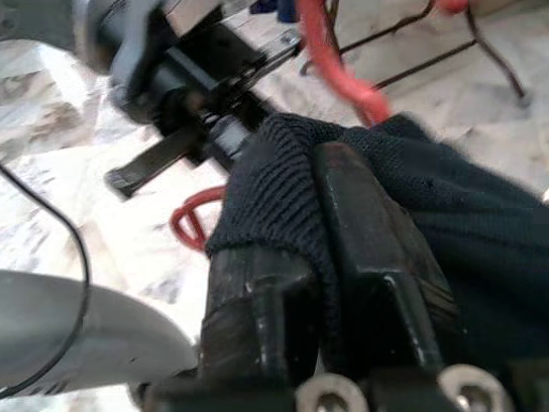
[INFO] closer one (the black garment at (285,193), pixel (467,233)): the black garment at (285,193)
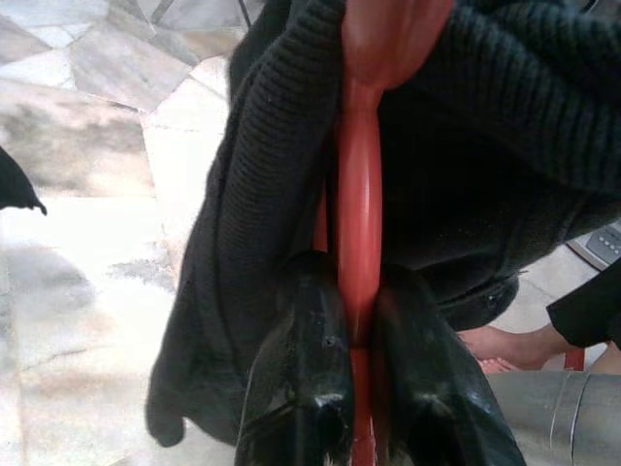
[INFO] closer one (the red bar at (359,195), pixel (30,382)): the red bar at (359,195)
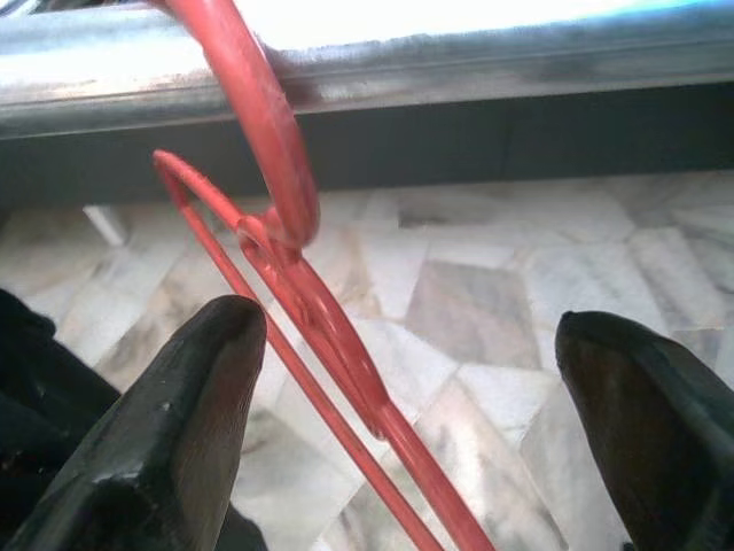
[INFO] closer one (pixel (248,394), pixel (202,349)): pixel (202,349)
